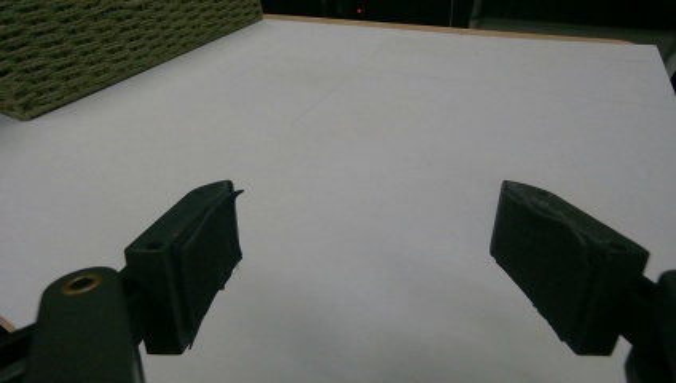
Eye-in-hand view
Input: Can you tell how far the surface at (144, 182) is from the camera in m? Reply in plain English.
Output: About 0.242 metres.
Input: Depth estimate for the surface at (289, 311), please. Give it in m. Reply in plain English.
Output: Maybe 0.158 metres.
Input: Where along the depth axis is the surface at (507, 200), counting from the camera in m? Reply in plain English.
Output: The surface at (507, 200) sits about 0.092 metres away.
